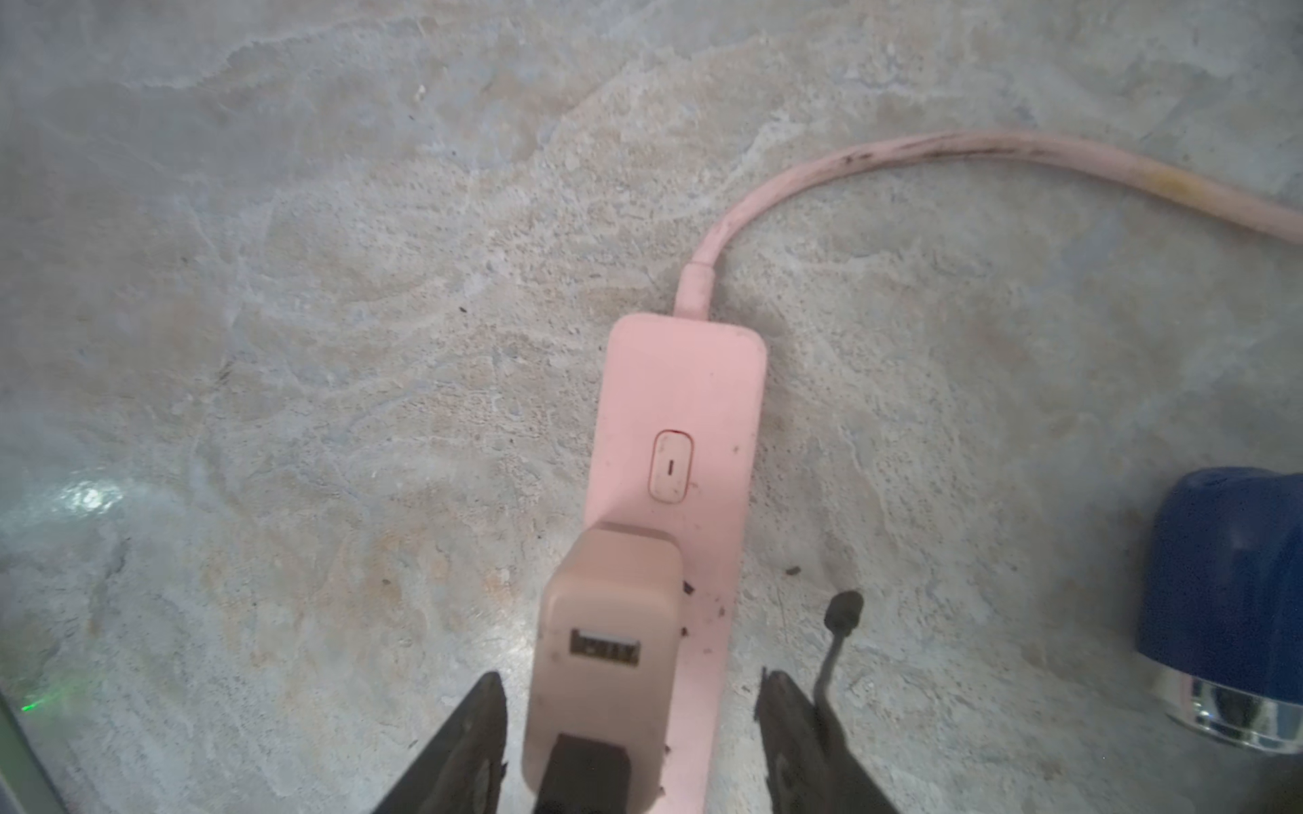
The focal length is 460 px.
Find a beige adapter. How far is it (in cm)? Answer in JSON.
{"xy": [613, 595], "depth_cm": 8.0}
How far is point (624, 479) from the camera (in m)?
0.122
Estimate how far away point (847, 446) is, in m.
0.149
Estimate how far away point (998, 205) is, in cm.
14.5
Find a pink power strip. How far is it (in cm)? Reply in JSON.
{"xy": [685, 368], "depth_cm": 12.3}
